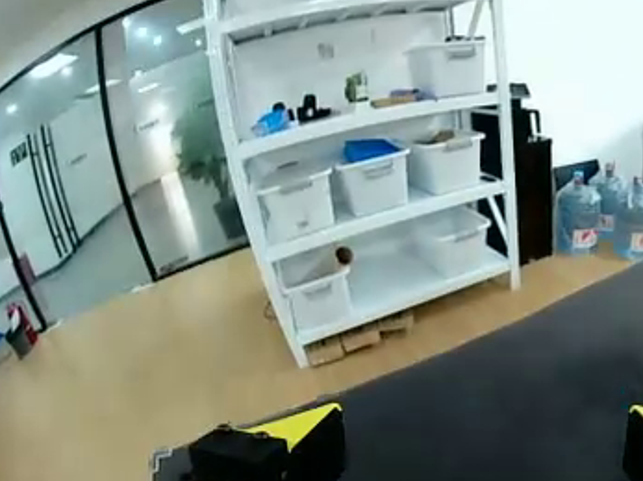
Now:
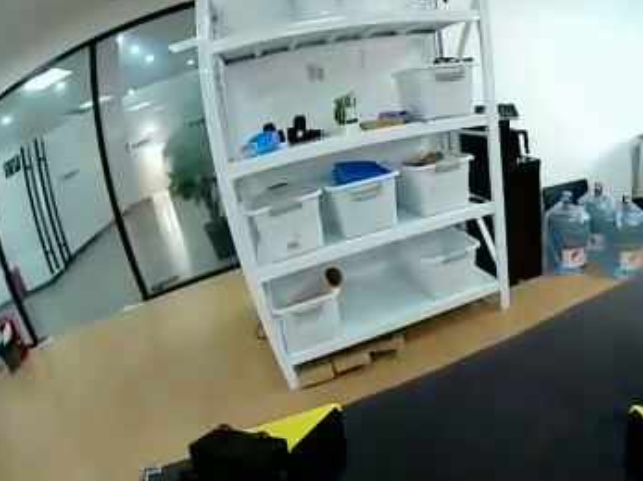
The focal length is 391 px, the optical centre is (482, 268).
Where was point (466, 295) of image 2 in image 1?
[476, 274]
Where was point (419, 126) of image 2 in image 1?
[431, 104]
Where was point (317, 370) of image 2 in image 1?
[327, 350]
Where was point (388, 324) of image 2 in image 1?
[398, 303]
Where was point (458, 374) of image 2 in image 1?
[469, 356]
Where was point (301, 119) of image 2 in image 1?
[311, 98]
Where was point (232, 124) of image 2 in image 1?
[241, 104]
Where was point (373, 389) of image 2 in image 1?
[382, 370]
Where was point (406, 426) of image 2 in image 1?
[417, 408]
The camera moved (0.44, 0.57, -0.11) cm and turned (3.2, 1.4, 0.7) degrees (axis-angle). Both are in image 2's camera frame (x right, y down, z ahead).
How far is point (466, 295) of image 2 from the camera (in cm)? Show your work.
Same point in image 1: (476, 274)
Lens distortion: small
Corrected for the turn = (476, 274) rotated by (-3.2, -1.4, -0.7) degrees = (467, 296)
Parallax in x = 467 - 466 = 1 px, too small to triangulate
Depth ≈ 180.2 cm
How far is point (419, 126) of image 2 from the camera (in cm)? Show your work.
Same point in image 1: (431, 104)
Lens distortion: too large to triangulate
Depth ≈ 141.3 cm
